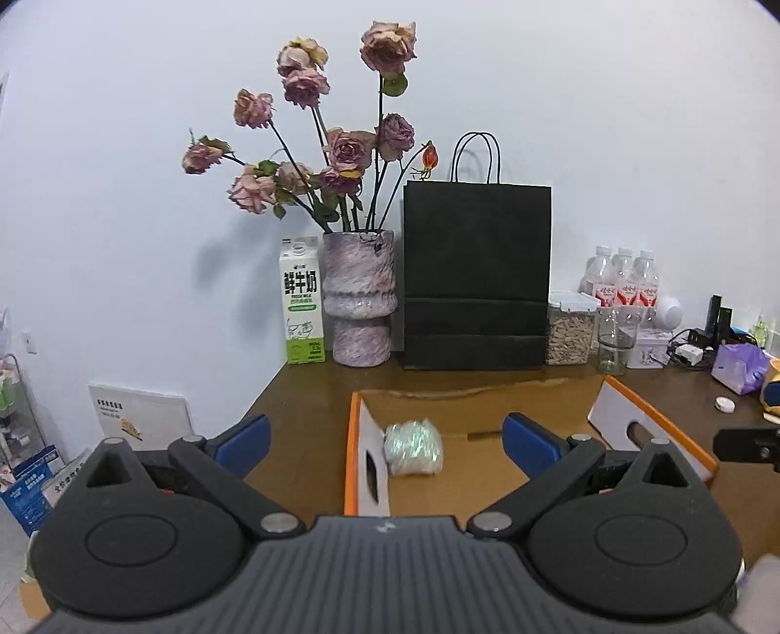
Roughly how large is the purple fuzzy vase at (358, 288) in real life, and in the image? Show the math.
True size ≈ 24.1 cm
Endpoints: (356, 232), (363, 367)
Size in pixels = √((363 - 356)² + (367 - 232)²) = 135 px
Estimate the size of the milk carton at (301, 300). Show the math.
True size ≈ 23.4 cm
Endpoints: (297, 238), (306, 362)
Size in pixels = √((306 - 297)² + (362 - 238)²) = 124 px
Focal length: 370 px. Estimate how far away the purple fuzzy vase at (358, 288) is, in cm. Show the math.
Distance = focal length · true size / size in pixels = 370 · 24.1 / 135 = 66.1 cm
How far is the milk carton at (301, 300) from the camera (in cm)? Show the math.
Distance = focal length · true size / size in pixels = 370 · 23.4 / 124 = 69.8 cm
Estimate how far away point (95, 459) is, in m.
0.069
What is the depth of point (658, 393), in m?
0.499
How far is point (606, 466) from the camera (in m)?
0.082
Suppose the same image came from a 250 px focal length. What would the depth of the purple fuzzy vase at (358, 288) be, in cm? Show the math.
Distance = focal length · true size / size in pixels = 250 · 24.1 / 135 = 44.6 cm
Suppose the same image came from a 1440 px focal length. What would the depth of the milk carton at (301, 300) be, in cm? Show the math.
Distance = focal length · true size / size in pixels = 1440 · 23.4 / 124 = 271.7 cm
